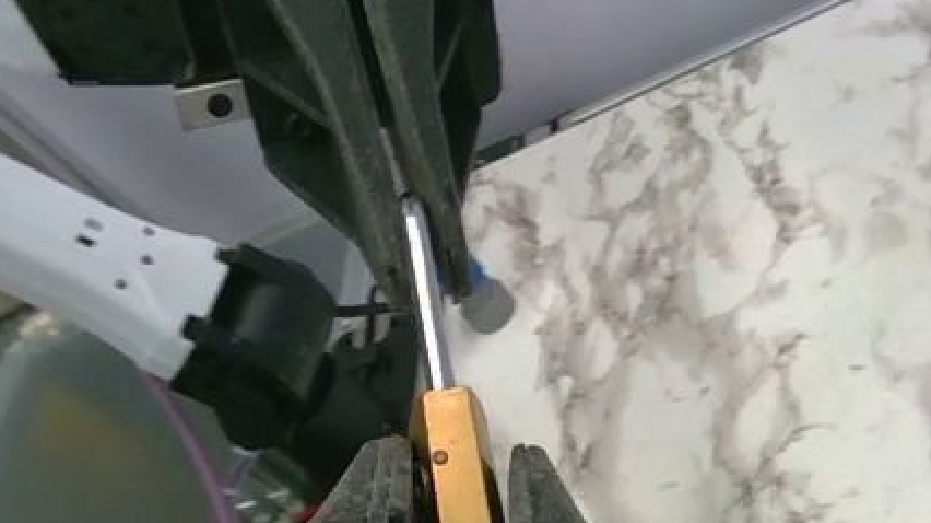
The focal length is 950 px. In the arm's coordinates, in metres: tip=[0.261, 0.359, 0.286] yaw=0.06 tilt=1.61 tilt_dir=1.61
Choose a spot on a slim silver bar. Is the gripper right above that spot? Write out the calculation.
Slim silver bar: pixel (422, 263)
Going straight down, the gripper lands at: (467, 460)
Error right in the picture ≈ -0.002 m
Error up in the picture ≈ 0.034 m
Picture right, in the arm's axes = (cos(yaw), sin(yaw)) = (cos(0.06), sin(0.06)) = (0.998, 0.060)
Picture up, in the arm's axes = (-sin(yaw), cos(yaw)) = (-0.060, 0.998)
Move = error right × picture right + error up × picture up = -0.002 × (0.998, 0.060) + 0.034 × (-0.060, 0.998) = (-0.004, 0.034) m
New position = tip + move = (0.261, 0.359) + (-0.004, 0.034) = (0.257, 0.393) m
Distance to move = √((-0.004)² + 0.034²) = 0.034 m
Lined up (within 0.02 m)? 0.034 ≥ 0.02, so no
